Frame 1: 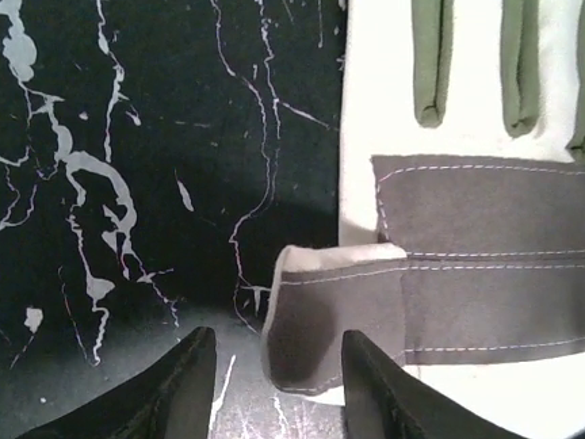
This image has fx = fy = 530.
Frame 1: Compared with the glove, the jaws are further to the left in the image.
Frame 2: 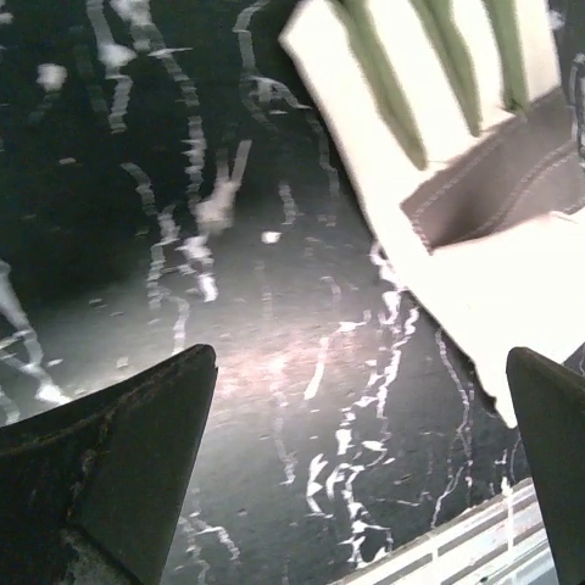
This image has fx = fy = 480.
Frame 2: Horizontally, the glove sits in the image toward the right.
